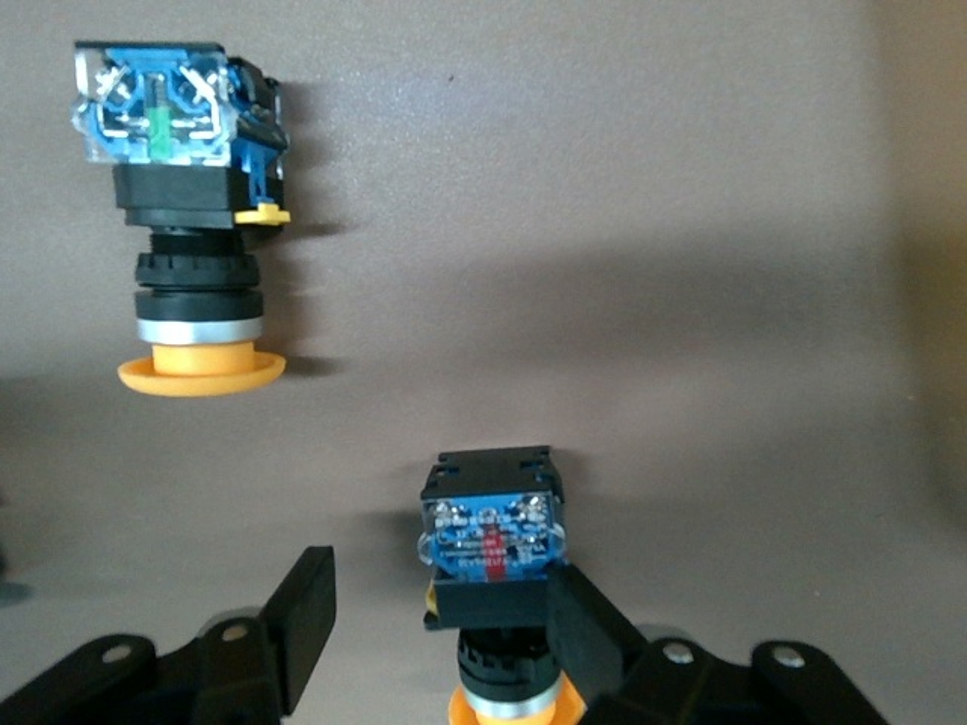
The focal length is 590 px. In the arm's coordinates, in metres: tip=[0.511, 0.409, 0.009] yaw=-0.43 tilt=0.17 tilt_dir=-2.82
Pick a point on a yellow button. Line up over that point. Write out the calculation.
Yellow button: pixel (490, 559)
Spot straight below the gripper: (448, 577)
Gap right in the image ≈ 0.014 m
Gap up in the image ≈ 0.017 m
Image right, in the arm's axes = (cos(yaw), sin(yaw)) = (cos(-0.43), sin(-0.43)) = (0.909, -0.417)
Image up, in the arm's axes = (-sin(yaw), cos(yaw)) = (0.417, 0.909)
Move = gap right * image right + gap up * image up = 0.014 * (0.909, -0.417) + 0.017 * (0.417, 0.909) = (0.020, 0.010) m
Goal = tip + move = (0.511, 0.409) + (0.020, 0.010) = (0.531, 0.419) m
Distance to move = sqrt(0.020^2 + 0.010^2) = 0.022 m
Already lined up (within 0.02 m)? 0.022 >= 0.02, so no
